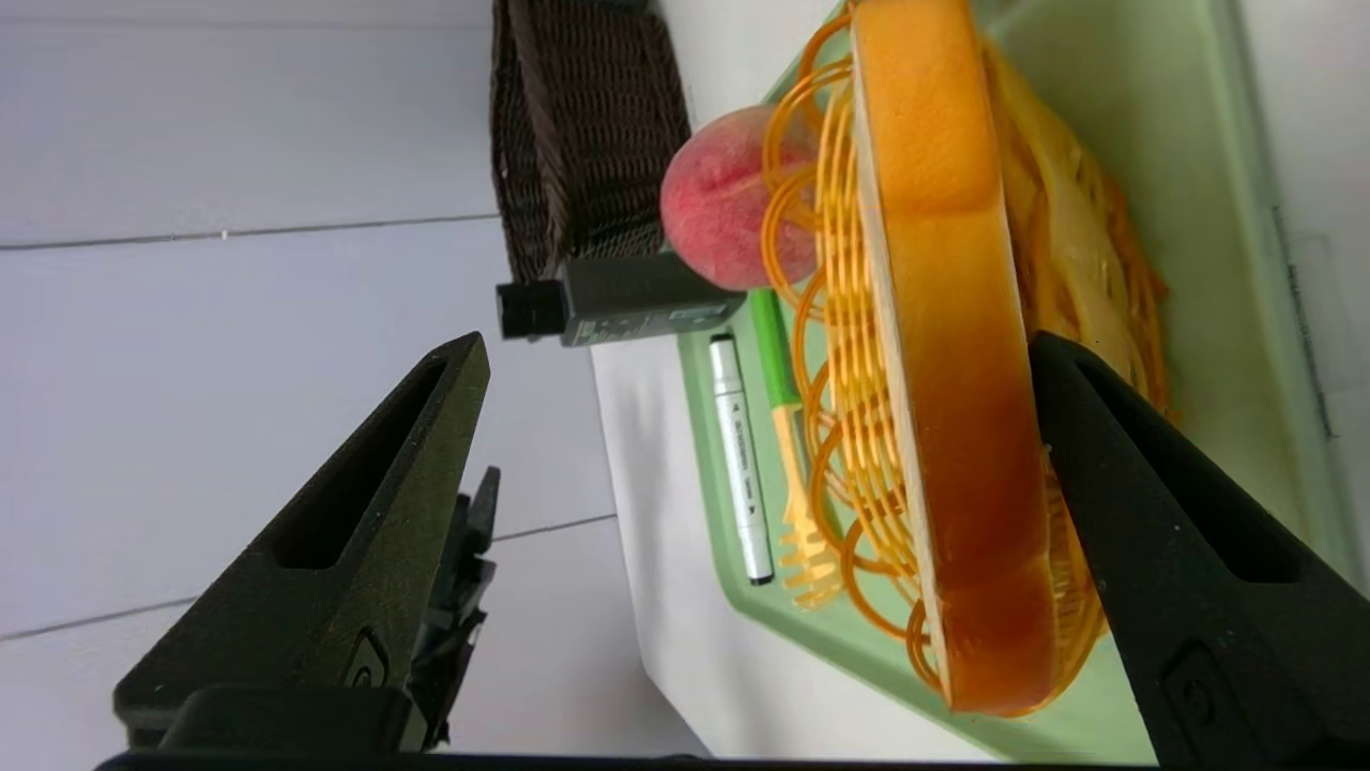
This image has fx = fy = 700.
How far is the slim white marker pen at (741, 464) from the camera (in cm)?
41.4
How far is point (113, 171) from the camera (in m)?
0.637
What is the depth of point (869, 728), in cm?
32.9
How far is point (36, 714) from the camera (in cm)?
72.1
